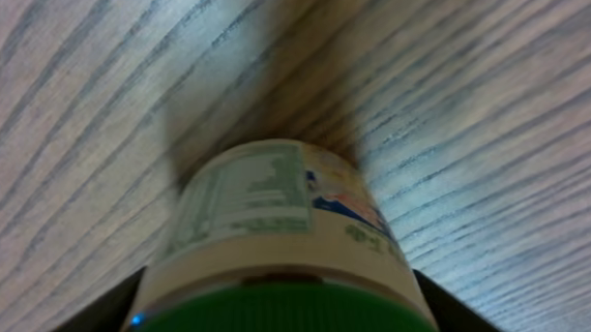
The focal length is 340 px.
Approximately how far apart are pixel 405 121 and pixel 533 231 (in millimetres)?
67

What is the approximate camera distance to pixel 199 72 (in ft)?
0.32

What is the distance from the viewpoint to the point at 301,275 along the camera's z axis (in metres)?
0.06

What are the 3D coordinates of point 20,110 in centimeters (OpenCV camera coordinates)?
(-8.8, -1.8, 10.3)

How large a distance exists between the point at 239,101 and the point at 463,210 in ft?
0.28

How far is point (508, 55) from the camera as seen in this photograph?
0.314 ft

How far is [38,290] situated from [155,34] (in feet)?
0.40

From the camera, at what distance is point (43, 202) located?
0.390 ft

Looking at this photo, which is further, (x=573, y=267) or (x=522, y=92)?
(x=573, y=267)

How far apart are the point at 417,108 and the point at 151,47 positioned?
0.08 m

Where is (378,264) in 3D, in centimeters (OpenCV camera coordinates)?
(1.6, 1.9, 6.6)

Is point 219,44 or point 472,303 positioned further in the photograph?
point 472,303

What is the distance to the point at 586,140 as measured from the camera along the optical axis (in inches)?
4.22

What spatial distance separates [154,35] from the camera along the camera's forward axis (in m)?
0.09

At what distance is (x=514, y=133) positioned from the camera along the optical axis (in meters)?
0.11

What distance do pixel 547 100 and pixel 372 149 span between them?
0.174ft

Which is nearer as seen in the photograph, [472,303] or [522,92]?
[522,92]

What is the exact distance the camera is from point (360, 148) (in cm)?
10.9

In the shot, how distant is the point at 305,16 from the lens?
9.1 centimetres

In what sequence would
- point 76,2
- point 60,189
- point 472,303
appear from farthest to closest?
point 472,303 > point 60,189 > point 76,2

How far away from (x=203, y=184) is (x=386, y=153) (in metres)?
0.06

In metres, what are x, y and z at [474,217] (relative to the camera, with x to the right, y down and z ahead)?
(0.064, 0.018, 0.121)

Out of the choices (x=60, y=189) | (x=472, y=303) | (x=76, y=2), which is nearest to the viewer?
(x=76, y=2)
